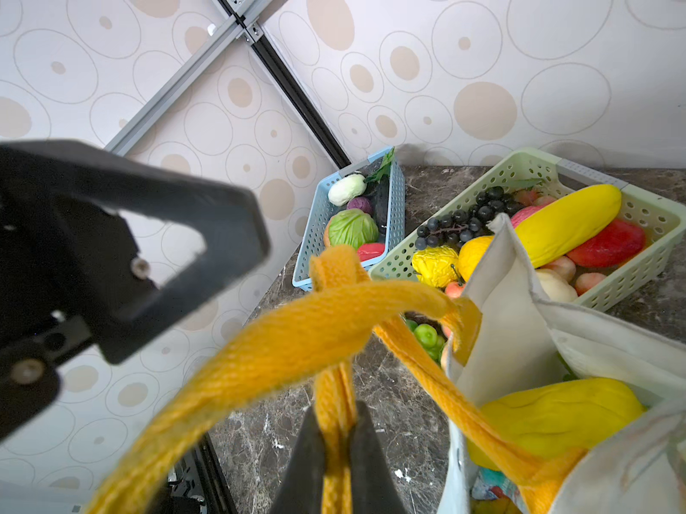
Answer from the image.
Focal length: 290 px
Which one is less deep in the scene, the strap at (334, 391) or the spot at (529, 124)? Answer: strap at (334, 391)
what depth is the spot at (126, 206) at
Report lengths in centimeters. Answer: 6.7
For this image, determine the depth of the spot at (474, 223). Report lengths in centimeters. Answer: 40.7
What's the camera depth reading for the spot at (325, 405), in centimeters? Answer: 7.9
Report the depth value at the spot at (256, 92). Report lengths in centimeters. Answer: 69.3
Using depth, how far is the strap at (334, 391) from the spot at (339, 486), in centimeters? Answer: 2.1
